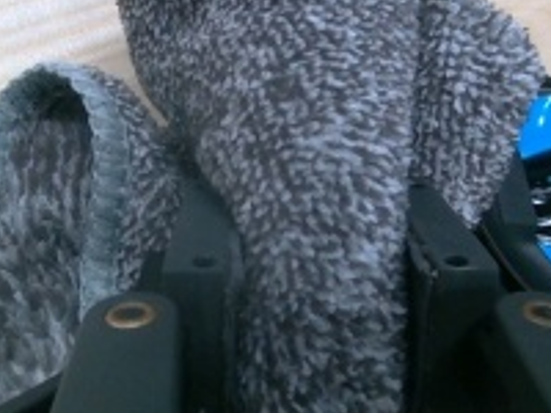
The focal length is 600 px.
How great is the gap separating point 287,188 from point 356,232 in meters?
0.010

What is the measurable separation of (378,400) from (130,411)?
33 millimetres

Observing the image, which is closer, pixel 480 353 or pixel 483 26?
pixel 480 353

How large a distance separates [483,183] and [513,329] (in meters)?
0.032

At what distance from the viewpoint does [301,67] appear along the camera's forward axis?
0.079m

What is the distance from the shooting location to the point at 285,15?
81 mm

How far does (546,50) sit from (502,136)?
0.392 ft

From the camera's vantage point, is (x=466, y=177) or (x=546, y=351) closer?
(x=546, y=351)

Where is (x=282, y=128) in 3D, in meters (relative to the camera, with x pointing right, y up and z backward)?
(0.001, 0.010, -0.078)

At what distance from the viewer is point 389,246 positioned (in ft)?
0.250

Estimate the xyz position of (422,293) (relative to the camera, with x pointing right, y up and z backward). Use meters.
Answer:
(0.018, -0.010, -0.073)

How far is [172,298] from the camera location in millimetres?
72

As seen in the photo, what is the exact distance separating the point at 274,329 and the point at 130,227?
3.1cm

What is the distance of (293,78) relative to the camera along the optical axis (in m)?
0.079

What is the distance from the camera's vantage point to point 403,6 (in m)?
0.086

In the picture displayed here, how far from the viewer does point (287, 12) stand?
0.082 metres

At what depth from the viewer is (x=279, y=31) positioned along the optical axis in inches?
3.20

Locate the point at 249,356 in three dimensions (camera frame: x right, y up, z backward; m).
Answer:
(-0.003, -0.019, -0.076)

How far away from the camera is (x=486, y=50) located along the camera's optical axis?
9.3 cm

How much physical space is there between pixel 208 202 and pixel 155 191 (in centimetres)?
1.2
